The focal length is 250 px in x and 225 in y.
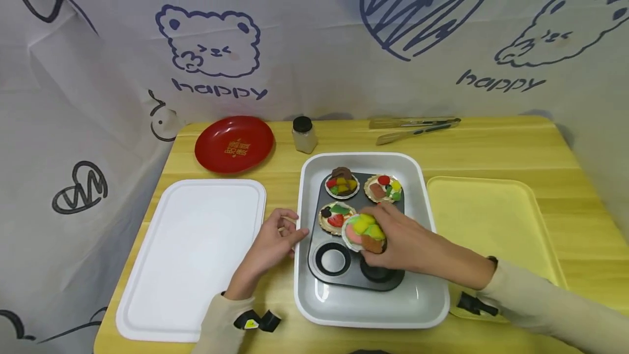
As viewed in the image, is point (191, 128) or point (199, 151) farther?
point (191, 128)

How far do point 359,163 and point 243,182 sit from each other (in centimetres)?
27.7

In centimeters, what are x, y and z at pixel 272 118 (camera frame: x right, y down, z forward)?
(-12.2, -17.8, 67.9)

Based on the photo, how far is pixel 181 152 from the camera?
2.170 feet

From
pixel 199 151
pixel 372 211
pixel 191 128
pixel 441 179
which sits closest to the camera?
pixel 372 211

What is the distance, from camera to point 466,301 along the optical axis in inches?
13.73

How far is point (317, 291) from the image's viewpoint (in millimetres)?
453

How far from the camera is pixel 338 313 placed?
0.43 meters

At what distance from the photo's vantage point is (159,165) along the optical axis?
0.65m

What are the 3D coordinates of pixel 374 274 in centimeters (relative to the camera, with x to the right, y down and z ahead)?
(11.3, 21.1, 48.5)

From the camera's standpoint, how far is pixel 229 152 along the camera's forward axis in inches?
25.46

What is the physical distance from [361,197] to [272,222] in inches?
7.84

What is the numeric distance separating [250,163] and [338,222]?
300mm

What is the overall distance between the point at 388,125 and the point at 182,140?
55.6 cm

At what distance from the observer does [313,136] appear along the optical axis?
624 millimetres

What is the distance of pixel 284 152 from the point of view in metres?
0.65

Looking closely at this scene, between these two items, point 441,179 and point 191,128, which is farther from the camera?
point 191,128

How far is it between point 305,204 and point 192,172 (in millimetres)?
306

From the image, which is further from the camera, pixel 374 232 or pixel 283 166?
pixel 283 166

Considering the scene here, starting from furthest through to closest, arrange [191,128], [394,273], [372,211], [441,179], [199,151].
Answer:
[191,128]
[199,151]
[441,179]
[394,273]
[372,211]

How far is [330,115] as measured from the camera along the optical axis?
0.69 m

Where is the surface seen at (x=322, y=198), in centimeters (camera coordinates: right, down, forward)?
(1.3, 5.2, 53.9)

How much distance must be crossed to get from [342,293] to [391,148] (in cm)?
38.1
